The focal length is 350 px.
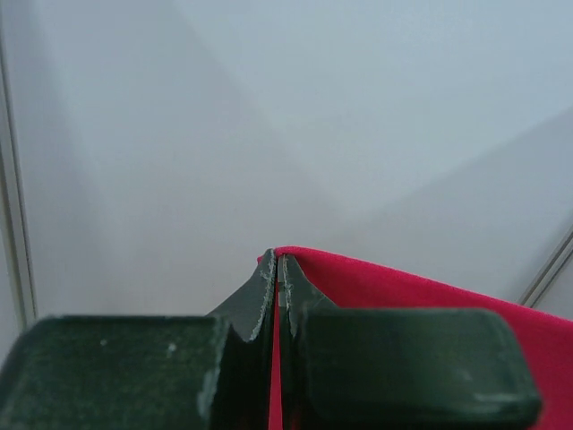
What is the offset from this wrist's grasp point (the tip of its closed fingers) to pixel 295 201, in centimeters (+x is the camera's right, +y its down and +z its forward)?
(1.9, -5.0, 55.4)

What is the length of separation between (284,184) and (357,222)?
0.609 ft

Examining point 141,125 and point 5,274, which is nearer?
point 141,125

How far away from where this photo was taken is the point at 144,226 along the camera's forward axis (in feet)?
2.25

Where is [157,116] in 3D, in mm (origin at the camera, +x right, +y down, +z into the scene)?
(-220, -169, 590)

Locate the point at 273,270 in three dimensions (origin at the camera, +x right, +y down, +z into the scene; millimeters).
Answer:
(-5, 19, 124)

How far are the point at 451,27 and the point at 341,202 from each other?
0.36 meters

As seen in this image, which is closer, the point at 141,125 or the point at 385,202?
the point at 141,125

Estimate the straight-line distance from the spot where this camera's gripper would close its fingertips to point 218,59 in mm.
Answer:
500

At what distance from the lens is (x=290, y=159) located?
0.66 meters

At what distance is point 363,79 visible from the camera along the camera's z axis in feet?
1.97

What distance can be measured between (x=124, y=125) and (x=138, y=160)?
0.208 feet

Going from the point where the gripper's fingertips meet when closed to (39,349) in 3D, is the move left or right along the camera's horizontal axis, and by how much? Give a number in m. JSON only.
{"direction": "left", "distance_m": 0.019}

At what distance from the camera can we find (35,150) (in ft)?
1.94

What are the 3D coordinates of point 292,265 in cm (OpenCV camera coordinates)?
(0.2, 1.8, 13.0)

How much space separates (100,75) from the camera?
54.9cm

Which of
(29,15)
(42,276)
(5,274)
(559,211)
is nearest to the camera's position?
(29,15)

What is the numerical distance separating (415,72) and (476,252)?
470mm

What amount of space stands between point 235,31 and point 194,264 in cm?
45.3

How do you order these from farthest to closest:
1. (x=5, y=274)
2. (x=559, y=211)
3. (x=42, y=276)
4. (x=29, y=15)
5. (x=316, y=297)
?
(x=559, y=211) → (x=42, y=276) → (x=5, y=274) → (x=29, y=15) → (x=316, y=297)

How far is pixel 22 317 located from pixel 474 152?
38.94 inches

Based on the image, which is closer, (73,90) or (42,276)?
(73,90)

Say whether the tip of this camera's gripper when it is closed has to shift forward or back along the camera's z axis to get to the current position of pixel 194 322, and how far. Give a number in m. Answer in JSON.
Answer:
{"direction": "back", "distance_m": 0.116}

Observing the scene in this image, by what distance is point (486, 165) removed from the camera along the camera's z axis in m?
0.72

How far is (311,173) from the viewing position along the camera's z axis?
0.68 m

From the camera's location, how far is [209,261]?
29.32 inches

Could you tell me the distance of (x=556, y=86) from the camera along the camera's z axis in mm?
654
